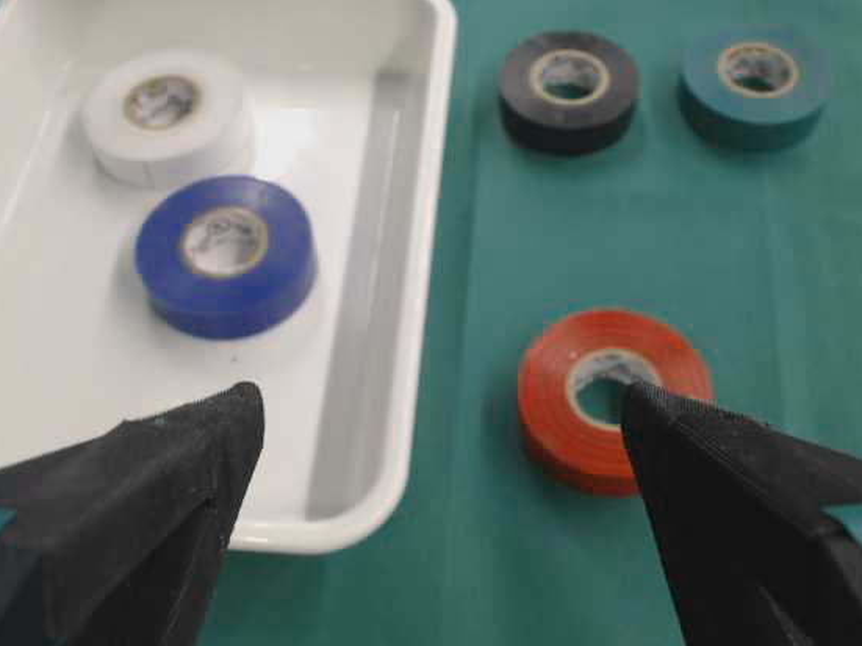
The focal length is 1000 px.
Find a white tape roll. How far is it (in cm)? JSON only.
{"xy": [166, 119], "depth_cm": 47.8}
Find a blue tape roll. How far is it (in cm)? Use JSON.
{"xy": [226, 252], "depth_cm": 44.0}
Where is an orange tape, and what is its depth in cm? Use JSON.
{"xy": [604, 343], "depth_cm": 39.6}
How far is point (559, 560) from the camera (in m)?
0.367
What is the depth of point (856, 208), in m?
0.451
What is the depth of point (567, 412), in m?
0.380
